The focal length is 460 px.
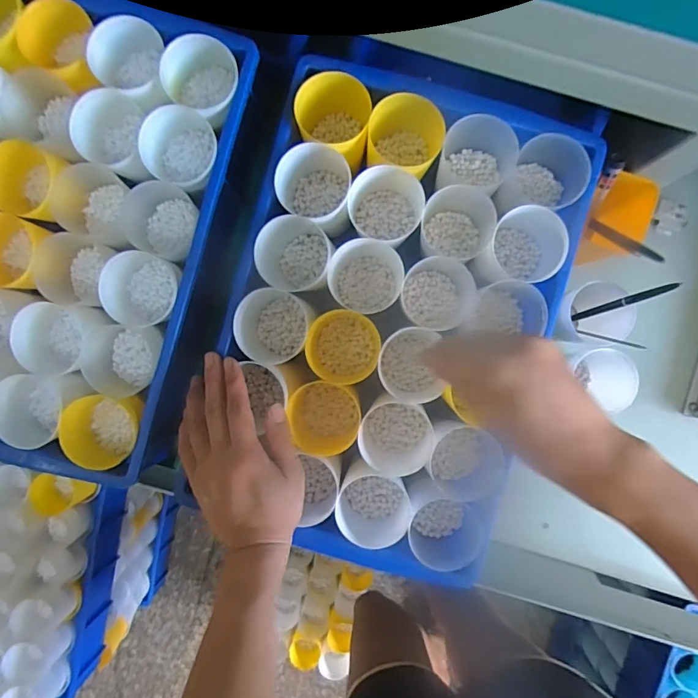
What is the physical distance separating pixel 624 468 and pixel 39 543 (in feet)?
2.55

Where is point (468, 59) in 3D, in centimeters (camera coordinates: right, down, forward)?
(9.6, -23.1, 36.9)

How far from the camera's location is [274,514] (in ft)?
1.17

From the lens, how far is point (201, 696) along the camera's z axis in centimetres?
25.9

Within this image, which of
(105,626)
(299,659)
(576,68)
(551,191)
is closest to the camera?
(576,68)

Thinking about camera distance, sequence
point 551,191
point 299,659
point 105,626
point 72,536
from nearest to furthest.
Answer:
point 551,191
point 72,536
point 105,626
point 299,659

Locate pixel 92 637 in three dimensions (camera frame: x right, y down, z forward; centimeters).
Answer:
(-42.6, 47.8, 76.7)

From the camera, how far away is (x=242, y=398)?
365 mm

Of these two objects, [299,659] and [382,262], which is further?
[299,659]

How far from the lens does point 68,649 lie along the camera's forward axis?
2.336ft

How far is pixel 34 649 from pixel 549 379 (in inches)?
32.37

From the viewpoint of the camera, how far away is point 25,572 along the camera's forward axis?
2.277 ft

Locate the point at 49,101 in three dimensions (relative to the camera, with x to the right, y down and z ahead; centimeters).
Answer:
(-27.6, -22.7, 42.5)

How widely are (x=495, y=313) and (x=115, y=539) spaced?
2.462 ft

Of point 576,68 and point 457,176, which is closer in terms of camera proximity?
point 576,68

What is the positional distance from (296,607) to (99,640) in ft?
1.21

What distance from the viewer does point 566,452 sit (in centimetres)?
25.5

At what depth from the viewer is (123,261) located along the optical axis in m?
0.41

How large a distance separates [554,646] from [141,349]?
41.10 inches

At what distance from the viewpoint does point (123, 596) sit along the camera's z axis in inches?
34.19

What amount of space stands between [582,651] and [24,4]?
1.30m

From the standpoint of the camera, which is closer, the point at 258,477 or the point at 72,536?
the point at 258,477

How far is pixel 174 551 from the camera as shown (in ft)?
3.67
